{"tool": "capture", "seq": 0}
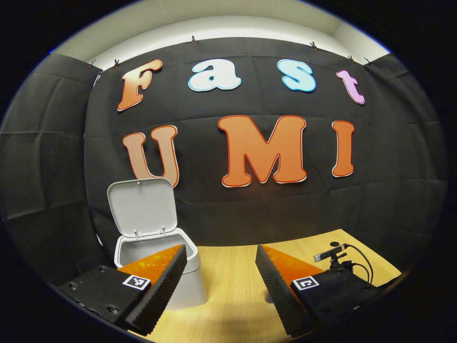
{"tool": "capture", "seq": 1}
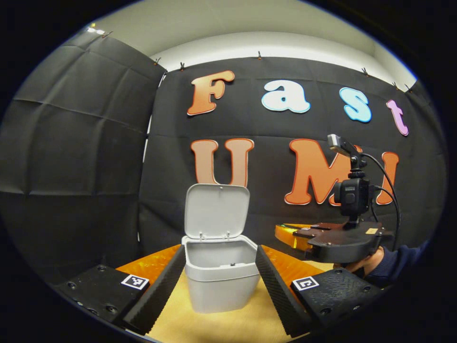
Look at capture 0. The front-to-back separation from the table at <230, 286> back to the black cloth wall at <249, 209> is 24.6cm.
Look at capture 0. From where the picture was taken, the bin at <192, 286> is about 31.6cm away.
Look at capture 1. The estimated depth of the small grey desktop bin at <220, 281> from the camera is 29.2cm.
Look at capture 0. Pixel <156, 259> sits 10.0cm from the camera.
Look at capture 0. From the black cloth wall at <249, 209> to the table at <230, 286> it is 41.7cm.
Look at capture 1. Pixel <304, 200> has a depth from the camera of 66.0cm.
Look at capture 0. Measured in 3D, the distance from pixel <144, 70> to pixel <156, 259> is 107.4cm.
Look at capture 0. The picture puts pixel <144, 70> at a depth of 64.0cm.
